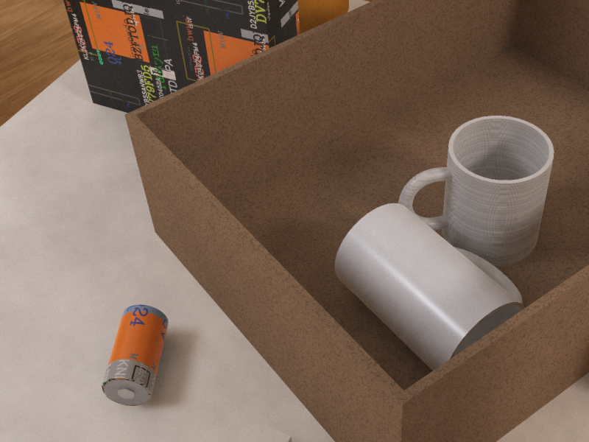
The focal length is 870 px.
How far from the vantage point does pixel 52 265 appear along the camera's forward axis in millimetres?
682

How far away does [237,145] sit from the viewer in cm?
69.1

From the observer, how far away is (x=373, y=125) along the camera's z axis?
771mm

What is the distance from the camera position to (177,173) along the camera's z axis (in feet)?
1.884

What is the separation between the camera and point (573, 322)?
51.1 cm

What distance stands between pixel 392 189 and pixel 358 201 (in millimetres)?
30

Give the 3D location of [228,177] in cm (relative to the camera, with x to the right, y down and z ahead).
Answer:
(-5.3, -3.5, 70.6)

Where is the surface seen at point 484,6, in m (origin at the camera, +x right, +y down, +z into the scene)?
(0.169, -0.191, 0.777)

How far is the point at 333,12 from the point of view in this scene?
832mm

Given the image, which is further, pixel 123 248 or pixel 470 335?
pixel 123 248

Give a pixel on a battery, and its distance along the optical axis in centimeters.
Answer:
[135,356], 57.5 centimeters

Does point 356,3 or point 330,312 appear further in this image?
point 356,3

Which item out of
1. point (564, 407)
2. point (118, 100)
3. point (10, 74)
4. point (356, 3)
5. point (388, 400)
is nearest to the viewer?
point (388, 400)

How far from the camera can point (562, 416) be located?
55.9 centimetres

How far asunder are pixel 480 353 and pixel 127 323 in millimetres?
254

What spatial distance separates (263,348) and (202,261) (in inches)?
3.10

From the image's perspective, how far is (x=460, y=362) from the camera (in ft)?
1.477

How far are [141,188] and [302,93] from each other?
0.522ft

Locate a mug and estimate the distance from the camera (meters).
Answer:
(423, 283), 0.554 meters
